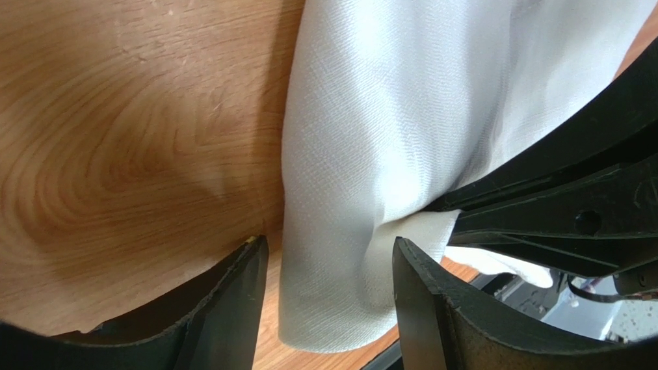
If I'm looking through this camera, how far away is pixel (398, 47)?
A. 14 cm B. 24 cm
A.

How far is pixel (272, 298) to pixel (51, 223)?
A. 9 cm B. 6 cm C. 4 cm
A.

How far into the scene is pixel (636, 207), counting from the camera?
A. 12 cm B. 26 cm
A.

